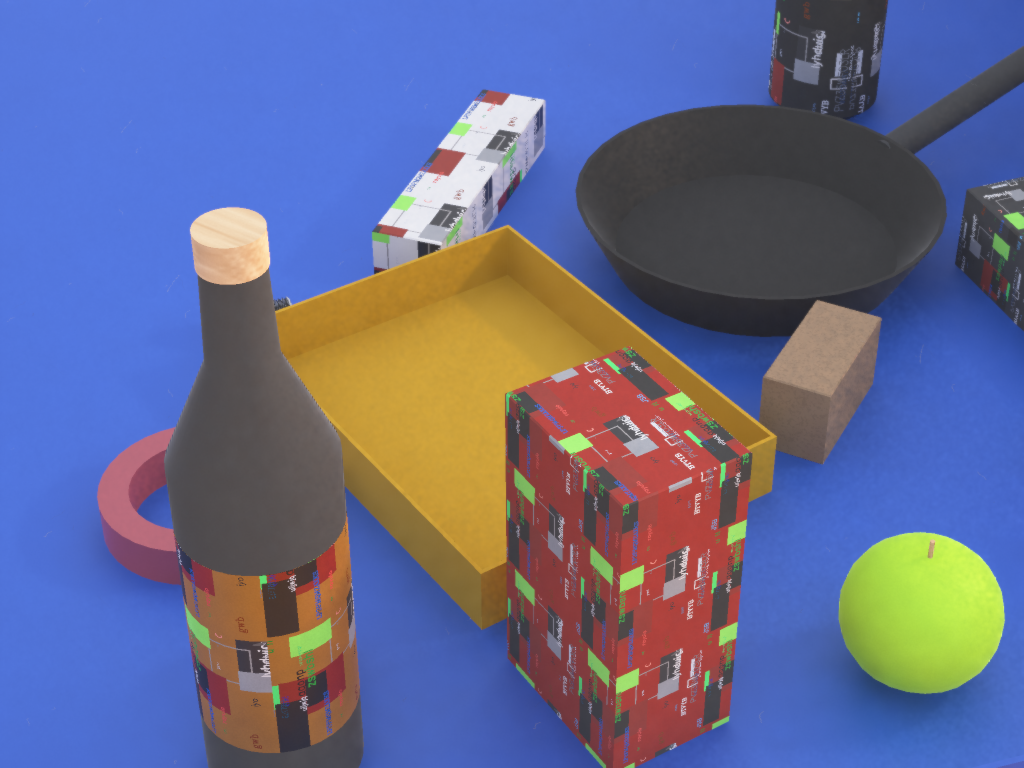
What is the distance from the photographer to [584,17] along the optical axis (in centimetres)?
157.6

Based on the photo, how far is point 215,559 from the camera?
2.722 feet

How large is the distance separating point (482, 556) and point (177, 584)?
0.164 meters

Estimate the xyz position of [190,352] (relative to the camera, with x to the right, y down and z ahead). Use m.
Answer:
(-0.200, -0.020, 1.214)

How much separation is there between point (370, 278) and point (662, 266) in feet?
0.656

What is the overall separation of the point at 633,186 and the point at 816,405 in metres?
0.294

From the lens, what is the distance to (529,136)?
1370 mm

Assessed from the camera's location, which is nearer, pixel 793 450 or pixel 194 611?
pixel 194 611

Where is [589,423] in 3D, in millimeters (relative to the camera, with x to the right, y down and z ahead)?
(35, 18, 878)

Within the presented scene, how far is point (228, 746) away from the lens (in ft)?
2.967

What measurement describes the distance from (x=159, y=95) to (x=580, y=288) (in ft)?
1.450

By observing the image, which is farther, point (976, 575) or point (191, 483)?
point (976, 575)

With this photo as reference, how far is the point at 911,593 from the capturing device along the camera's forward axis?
938mm

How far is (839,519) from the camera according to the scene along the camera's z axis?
1086 millimetres

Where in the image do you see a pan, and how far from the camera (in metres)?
(772, 207), 1.338 metres

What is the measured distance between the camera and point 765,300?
3.870ft

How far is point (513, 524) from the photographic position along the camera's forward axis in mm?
938

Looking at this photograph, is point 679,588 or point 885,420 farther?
point 885,420
